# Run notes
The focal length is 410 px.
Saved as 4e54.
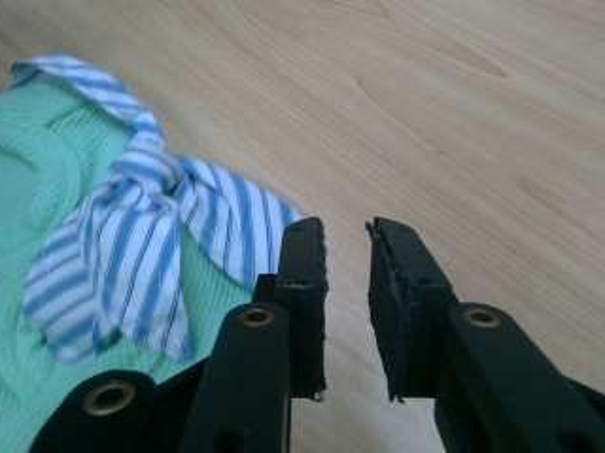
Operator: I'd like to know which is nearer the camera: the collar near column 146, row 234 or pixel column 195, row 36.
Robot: collar near column 146, row 234
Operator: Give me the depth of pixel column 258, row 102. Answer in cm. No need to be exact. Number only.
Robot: 20
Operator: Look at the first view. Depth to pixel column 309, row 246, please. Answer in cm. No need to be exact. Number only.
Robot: 8
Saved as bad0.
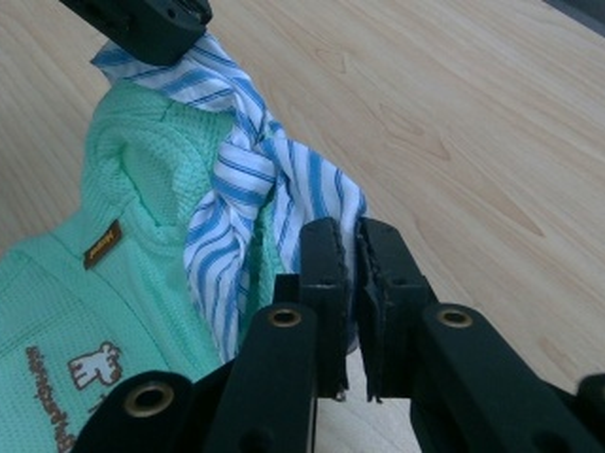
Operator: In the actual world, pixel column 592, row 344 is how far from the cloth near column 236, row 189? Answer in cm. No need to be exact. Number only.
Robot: 21
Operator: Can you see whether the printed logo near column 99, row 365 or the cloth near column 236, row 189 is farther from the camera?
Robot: printed logo
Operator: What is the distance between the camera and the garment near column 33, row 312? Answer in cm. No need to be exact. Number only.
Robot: 21
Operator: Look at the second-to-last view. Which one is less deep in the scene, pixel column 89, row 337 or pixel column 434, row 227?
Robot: pixel column 89, row 337
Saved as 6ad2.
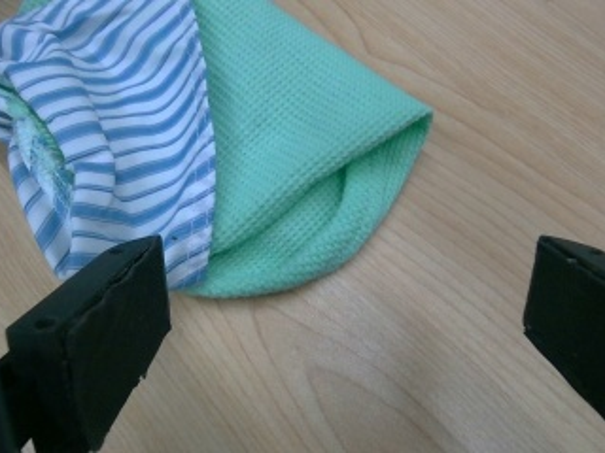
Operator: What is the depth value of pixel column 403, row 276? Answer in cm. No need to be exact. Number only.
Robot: 15
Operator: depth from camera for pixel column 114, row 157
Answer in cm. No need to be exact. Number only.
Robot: 14
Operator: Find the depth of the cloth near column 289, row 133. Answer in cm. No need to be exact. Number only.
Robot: 15
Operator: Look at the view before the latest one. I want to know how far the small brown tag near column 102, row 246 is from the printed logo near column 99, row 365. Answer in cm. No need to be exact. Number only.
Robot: 6
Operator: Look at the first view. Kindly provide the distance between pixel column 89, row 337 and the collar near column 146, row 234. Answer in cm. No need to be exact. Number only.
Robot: 4
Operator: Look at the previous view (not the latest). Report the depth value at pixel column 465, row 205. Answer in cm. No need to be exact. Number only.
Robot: 25
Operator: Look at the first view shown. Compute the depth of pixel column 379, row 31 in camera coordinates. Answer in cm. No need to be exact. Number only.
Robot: 22
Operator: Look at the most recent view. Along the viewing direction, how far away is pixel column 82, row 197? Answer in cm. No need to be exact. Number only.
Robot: 12
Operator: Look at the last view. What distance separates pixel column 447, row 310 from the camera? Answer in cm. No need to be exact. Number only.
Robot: 14
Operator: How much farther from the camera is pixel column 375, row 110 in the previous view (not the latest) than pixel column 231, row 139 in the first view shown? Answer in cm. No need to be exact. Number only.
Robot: 9
